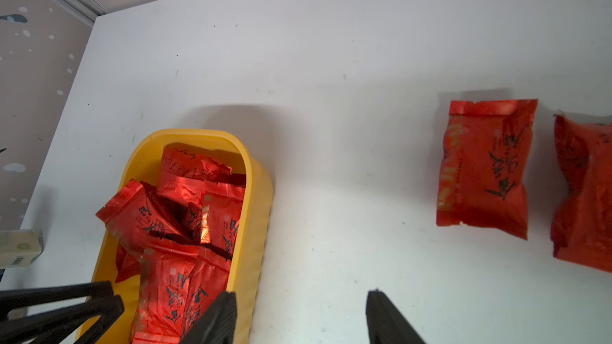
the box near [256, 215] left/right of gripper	Left
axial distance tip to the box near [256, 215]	10.8 cm
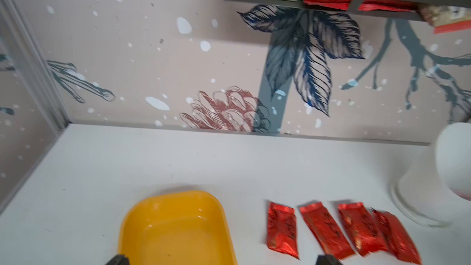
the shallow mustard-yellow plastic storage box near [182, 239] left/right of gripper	Left
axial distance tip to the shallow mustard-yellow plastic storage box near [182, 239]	19.4 cm
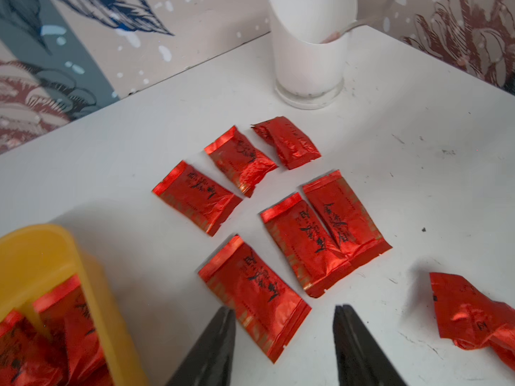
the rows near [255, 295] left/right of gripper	Left
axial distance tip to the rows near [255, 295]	9.7 cm
